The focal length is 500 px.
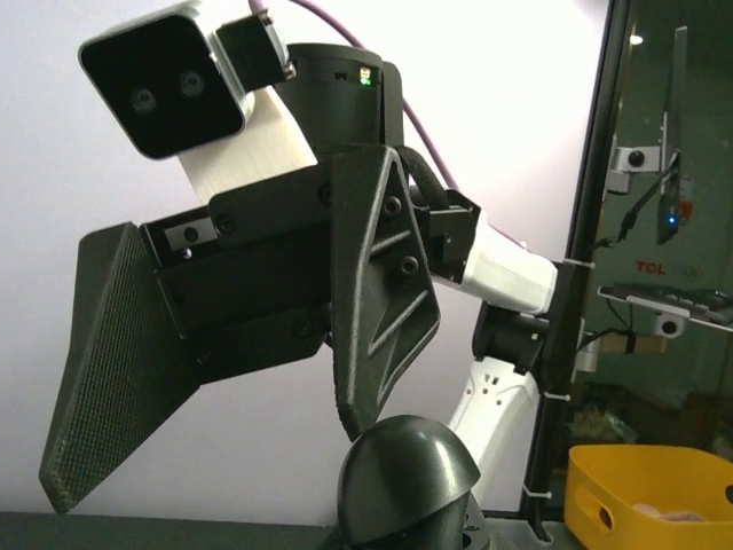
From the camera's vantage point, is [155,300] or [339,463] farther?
[339,463]

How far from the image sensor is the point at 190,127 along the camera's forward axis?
180 mm

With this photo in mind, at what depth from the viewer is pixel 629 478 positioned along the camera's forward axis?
78.3 cm

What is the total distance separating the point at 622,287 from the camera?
0.67 m

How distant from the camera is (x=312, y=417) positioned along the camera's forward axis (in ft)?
2.38

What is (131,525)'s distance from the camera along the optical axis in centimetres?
66.9

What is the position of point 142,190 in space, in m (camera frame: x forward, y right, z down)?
(0.675, -0.287, -0.109)

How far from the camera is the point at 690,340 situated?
2.71 meters

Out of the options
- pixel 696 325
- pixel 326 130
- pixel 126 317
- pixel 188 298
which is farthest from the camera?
pixel 696 325

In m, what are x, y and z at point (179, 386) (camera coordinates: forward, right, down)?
(0.186, -0.067, 0.040)

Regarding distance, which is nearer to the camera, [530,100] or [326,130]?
[326,130]

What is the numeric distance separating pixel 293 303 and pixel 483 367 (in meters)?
0.34

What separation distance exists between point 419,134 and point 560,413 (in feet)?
1.53

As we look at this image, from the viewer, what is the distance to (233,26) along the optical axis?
17.3cm

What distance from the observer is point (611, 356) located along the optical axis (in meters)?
2.77

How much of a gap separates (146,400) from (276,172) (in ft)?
0.30

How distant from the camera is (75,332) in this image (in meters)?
0.16

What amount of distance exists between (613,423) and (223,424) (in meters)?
2.76

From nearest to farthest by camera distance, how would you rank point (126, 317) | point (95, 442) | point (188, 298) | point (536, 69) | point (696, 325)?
point (95, 442) → point (126, 317) → point (188, 298) → point (536, 69) → point (696, 325)

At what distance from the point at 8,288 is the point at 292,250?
0.65 m

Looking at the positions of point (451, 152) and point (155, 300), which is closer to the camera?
point (155, 300)

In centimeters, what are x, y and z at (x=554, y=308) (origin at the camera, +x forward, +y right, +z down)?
(49.1, 19.2, 3.4)

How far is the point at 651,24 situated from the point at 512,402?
9.009 ft
